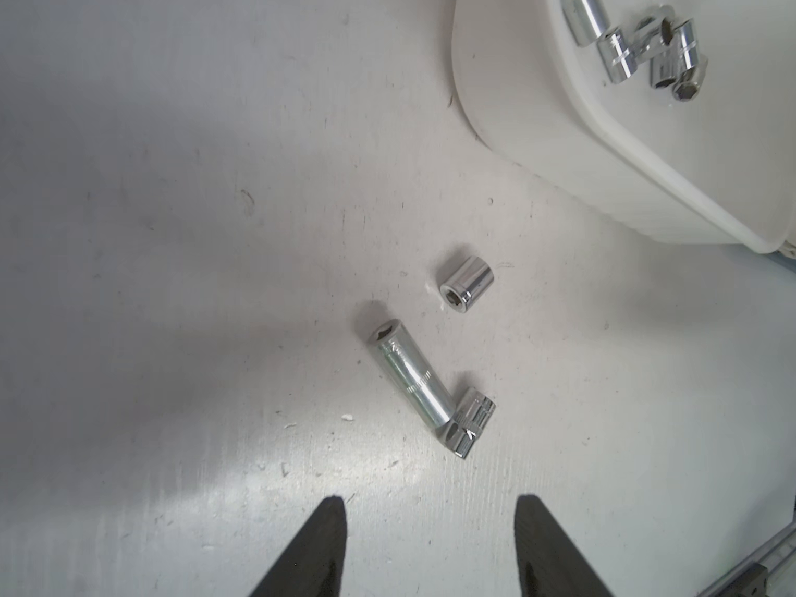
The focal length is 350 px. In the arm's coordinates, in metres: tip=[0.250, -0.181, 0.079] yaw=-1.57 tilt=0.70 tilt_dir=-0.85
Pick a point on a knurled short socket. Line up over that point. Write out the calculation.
Knurled short socket: pixel (468, 426)
Spot straight below the gripper: (329, 425)
Offset right in the image ≈ 0.064 m
Offset up in the image ≈ -0.009 m
Image right, in the arm's axes = (cos(yaw), sin(yaw)) = (cos(-1.57), sin(-1.57)) = (0.001, -1.000)
Image up, in the arm's axes = (-sin(yaw), cos(yaw)) = (1.000, 0.001)
Move = offset right · image right + offset up · image up = 0.064 · (0.001, -1.000) + (-0.009) · (1.000, 0.001) = (-0.009, -0.064) m
Goal = tip + move = (0.250, -0.181) + (-0.009, -0.064) = (0.241, -0.245) m
Distance to move = √((-0.009)² + (-0.064)²) = 0.065 m
Lined up already (within 0.02 m)? 0.065 ≥ 0.02, so no
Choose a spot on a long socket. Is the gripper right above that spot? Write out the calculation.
Long socket: pixel (411, 374)
Spot straight below the gripper: (329, 425)
Offset right in the image ≈ 0.031 m
Offset up in the image ≈ 0.019 m
Image right, in the arm's axes = (cos(yaw), sin(yaw)) = (cos(-1.57), sin(-1.57)) = (0.001, -1.000)
Image up, in the arm's axes = (-sin(yaw), cos(yaw)) = (1.000, 0.001)
Move = offset right · image right + offset up · image up = 0.031 · (0.001, -1.000) + 0.019 · (1.000, 0.001) = (0.019, -0.031) m
Goal = tip + move = (0.250, -0.181) + (0.019, -0.031) = (0.269, -0.212) m
Distance to move = √(0.019² + (-0.031)²) = 0.036 m
Lined up (within 0.02 m)? 0.036 ≥ 0.02, so no
